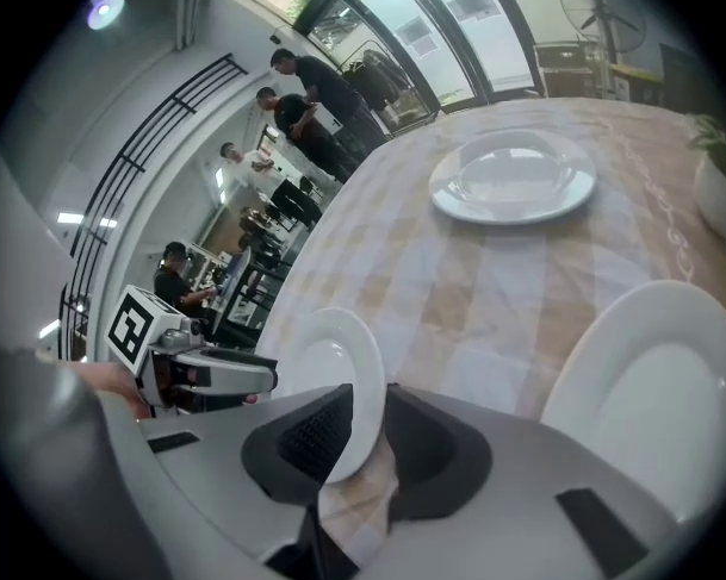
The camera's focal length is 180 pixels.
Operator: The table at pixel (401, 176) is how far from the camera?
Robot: 22.6 centimetres
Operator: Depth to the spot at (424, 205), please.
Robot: 16.6 centimetres
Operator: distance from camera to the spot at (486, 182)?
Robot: 12.6 centimetres
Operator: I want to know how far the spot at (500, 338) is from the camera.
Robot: 7.9 centimetres
